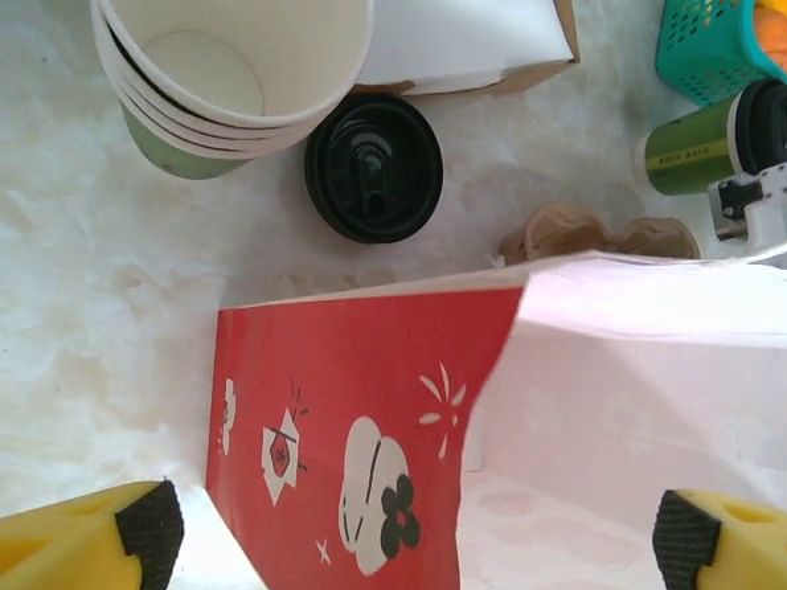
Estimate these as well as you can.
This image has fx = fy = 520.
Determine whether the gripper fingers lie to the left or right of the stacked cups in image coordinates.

Right

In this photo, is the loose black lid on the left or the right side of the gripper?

Left

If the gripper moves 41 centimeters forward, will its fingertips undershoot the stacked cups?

No

